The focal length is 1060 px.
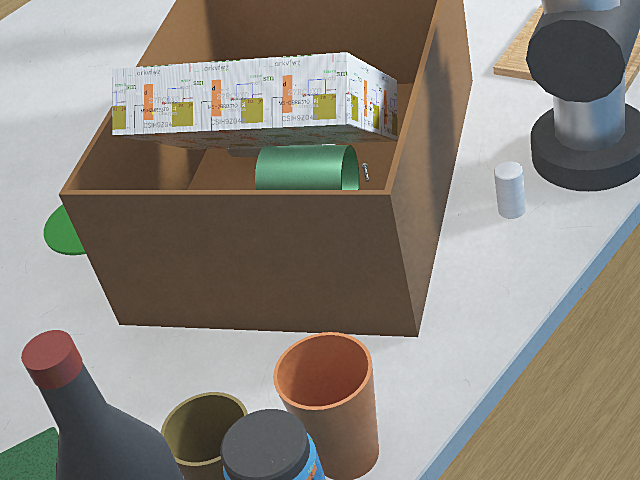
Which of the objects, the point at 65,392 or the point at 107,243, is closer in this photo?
the point at 65,392

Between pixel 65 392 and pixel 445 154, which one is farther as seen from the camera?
pixel 445 154

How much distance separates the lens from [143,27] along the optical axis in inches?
58.46

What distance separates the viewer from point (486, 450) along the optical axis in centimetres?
158.4

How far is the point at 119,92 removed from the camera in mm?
943

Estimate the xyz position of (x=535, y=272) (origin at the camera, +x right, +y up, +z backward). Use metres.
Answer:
(0.201, -0.030, -0.988)

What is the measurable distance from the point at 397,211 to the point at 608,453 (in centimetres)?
82.7

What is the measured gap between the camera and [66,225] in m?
1.175

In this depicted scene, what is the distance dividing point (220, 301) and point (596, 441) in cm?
79.7

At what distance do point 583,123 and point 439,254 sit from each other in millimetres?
188

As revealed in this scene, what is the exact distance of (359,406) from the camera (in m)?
0.794

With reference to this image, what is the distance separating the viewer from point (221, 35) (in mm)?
1264

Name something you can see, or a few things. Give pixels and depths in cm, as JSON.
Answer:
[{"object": "box", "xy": [256, 102], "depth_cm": 90.0}, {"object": "cup", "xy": [328, 382], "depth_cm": 86.2}]

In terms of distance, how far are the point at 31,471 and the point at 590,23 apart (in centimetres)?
61.8

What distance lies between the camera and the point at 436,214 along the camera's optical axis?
3.388 ft

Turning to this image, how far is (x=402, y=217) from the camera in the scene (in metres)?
0.889

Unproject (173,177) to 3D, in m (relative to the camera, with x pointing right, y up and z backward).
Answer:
(-0.159, 0.068, -1.146)
